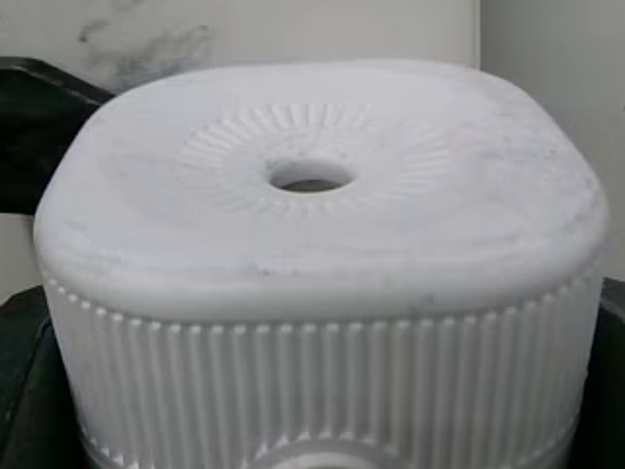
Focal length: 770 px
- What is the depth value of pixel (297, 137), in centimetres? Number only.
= 8.9
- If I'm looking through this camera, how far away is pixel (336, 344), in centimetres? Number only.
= 6.3
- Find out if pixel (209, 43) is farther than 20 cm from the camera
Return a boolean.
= False
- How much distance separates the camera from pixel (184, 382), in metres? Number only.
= 0.065
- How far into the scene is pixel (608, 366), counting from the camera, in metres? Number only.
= 0.080
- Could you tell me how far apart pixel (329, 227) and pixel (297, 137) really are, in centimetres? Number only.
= 2.5
